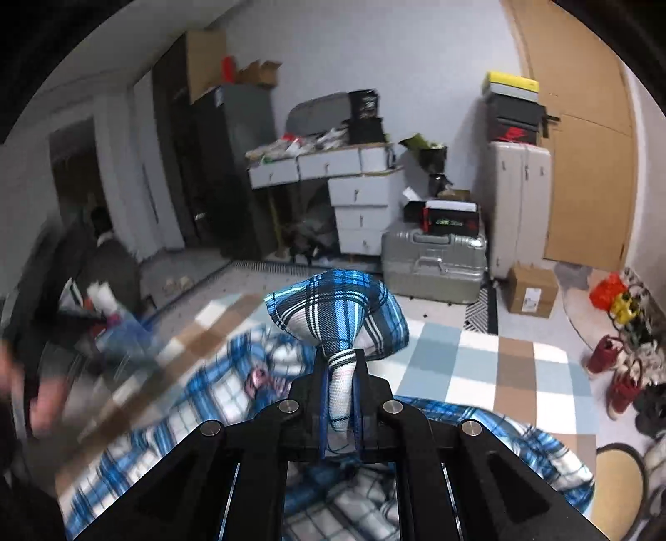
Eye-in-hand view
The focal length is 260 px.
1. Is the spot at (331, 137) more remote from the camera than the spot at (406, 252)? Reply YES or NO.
YES
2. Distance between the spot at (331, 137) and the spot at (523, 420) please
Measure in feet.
4.9 ft
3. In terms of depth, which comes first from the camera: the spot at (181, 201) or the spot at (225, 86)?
The spot at (225, 86)
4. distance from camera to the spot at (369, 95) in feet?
3.4 ft
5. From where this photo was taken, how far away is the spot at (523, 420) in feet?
0.6 ft
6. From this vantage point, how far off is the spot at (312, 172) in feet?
4.4 ft
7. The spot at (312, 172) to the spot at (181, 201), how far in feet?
5.1 ft
